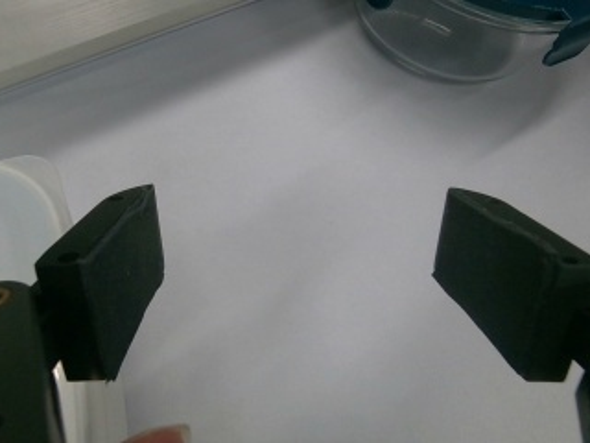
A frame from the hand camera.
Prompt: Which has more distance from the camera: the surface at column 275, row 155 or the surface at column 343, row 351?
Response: surface at column 275, row 155

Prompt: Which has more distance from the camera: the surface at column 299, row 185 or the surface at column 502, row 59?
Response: surface at column 502, row 59

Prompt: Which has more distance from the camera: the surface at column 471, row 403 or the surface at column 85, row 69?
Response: surface at column 85, row 69

